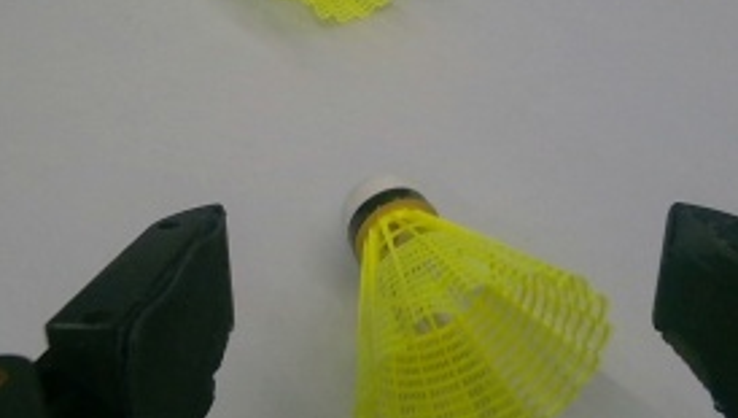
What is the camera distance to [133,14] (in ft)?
0.83

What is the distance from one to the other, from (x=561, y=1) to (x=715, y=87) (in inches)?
3.29

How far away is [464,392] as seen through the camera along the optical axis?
15.9cm

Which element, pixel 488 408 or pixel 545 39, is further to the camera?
pixel 545 39

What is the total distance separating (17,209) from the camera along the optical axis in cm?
18.7

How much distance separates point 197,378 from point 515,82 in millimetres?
202

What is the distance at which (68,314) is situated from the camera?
66 mm

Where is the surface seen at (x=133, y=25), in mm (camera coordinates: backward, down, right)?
(-248, -77, -99)

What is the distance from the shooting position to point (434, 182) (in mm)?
208

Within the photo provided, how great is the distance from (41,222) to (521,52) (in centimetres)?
19.9

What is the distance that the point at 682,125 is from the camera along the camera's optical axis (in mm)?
238

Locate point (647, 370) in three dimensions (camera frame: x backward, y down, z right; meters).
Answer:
(-0.170, 0.048, 0.083)

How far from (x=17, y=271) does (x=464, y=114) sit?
0.529 ft

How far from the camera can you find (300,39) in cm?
25.2

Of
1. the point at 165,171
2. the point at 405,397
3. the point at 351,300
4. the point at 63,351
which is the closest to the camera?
the point at 63,351

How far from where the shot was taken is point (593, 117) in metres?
0.24

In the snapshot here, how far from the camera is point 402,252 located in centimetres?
15.2

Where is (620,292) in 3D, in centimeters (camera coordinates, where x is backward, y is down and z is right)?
(-18.6, 2.7, 8.1)

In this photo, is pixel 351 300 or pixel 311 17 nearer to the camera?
pixel 351 300

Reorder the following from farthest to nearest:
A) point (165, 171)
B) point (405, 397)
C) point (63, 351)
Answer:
point (165, 171)
point (405, 397)
point (63, 351)

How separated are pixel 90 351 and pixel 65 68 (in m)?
0.20

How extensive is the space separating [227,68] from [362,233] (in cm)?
10.7
